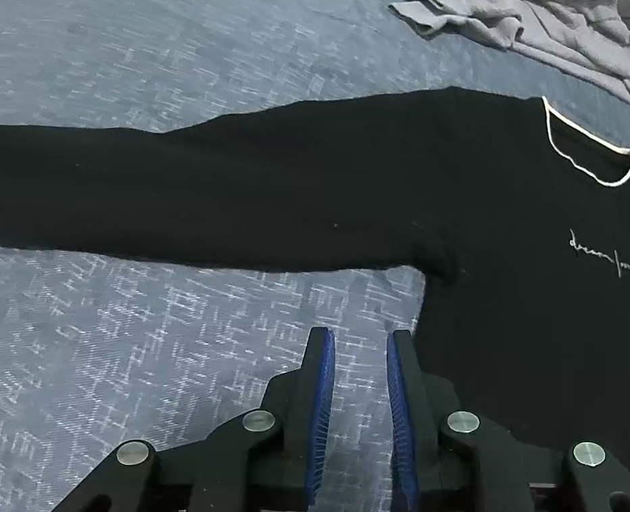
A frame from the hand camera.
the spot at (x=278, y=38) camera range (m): 0.359
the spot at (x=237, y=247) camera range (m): 0.251
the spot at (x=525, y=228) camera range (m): 0.324
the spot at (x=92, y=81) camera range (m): 0.285
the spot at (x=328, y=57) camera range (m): 0.363
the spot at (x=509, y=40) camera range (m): 0.443
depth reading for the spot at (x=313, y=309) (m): 0.258
